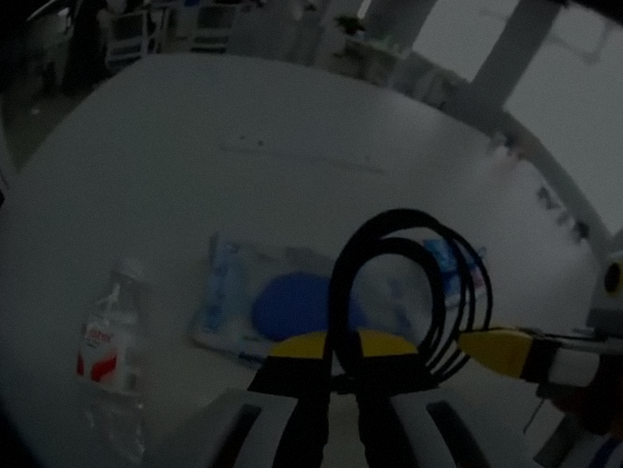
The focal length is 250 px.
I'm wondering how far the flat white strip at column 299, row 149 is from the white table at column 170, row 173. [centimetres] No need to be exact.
It comes to 21 centimetres.
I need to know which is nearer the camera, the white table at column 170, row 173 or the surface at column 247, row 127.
The closer one is the white table at column 170, row 173.
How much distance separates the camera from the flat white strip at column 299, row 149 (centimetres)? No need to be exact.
Maybe 40 centimetres.
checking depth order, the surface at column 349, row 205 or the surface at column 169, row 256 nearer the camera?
The surface at column 169, row 256 is nearer.
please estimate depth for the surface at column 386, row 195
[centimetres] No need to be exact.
It's about 39 centimetres away.
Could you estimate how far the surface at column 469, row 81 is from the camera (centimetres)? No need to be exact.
Maybe 209 centimetres.
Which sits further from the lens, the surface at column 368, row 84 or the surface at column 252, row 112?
The surface at column 368, row 84 lies farther out.
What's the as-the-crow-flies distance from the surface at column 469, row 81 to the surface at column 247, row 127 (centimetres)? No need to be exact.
About 306 centimetres apart.
